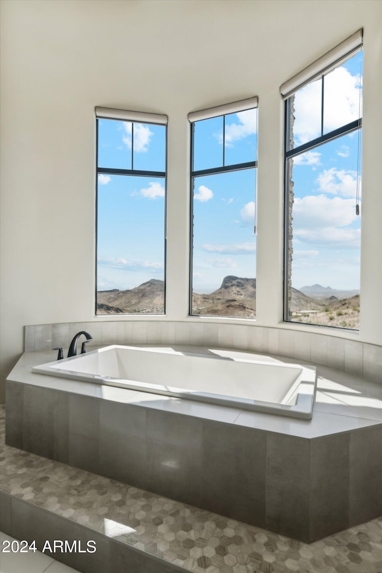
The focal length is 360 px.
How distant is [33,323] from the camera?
321cm

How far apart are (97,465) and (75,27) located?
3.17 m

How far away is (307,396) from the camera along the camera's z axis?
1.82 meters

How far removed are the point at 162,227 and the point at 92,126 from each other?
1.17m

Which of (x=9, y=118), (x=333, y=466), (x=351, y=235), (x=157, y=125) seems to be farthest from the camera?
(x=157, y=125)

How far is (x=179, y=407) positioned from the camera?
1.73 meters

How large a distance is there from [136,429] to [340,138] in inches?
96.7

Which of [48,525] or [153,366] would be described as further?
[153,366]

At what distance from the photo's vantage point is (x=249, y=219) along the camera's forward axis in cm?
339

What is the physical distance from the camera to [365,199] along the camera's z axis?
7.69 feet

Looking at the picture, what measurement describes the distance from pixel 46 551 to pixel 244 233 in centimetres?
275

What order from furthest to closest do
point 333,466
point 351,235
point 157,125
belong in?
point 157,125
point 351,235
point 333,466

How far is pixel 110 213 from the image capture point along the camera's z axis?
360cm

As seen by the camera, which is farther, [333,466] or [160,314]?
[160,314]

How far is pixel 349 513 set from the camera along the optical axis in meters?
1.47

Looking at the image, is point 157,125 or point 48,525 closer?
point 48,525

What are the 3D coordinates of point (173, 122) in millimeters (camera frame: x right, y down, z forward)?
(-171, -1650, 3572)

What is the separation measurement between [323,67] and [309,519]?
2.95 m

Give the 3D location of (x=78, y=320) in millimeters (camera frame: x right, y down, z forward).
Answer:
(-1075, 328, 3402)

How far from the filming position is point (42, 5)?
2.66 metres

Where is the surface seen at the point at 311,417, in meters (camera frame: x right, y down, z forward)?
(0.54, 0.59, 1.60)

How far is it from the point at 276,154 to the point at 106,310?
85.8 inches

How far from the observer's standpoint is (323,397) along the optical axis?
195cm
